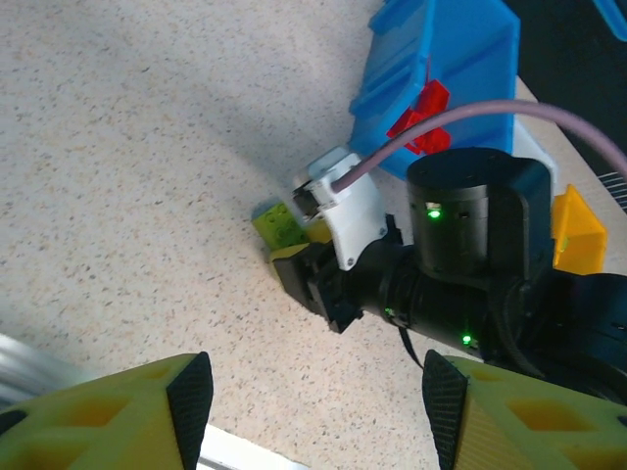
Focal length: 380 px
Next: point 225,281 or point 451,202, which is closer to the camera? Point 451,202 is the nearer one.
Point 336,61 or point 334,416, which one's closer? Point 334,416 is closer.
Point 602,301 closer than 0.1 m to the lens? no
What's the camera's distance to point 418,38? 0.371 m from the camera.
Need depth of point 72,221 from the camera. 0.283 m, roughly.
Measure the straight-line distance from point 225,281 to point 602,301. Somewhere around 0.268 m.
